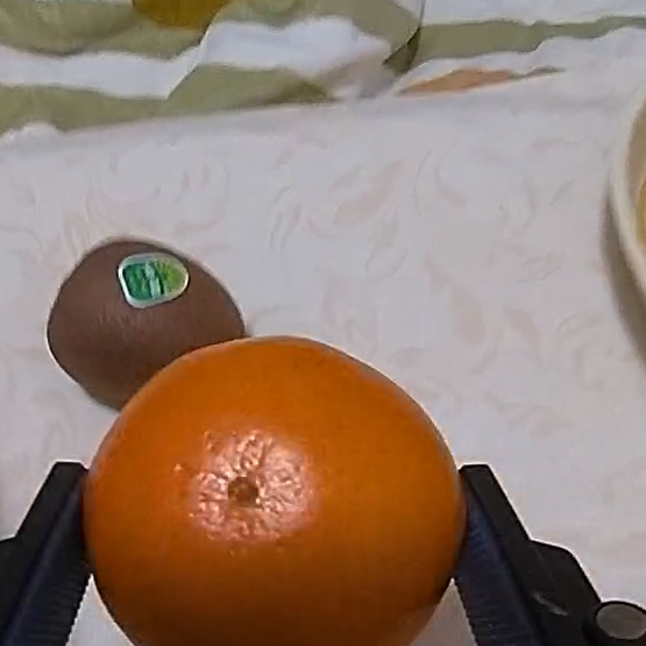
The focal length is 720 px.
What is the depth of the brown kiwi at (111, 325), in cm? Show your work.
Actual span ≈ 5.6 cm
Opposite edges: (54, 358), (206, 271)
Span in the image = sqrt((206 - 54)^2 + (358 - 271)^2) = 175 px
Depth = focal length * actual span / span in the image = 720 * 5.6 / 175 = 23.0 cm
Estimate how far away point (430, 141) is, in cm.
28.9
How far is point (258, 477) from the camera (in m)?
0.094
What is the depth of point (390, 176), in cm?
28.1
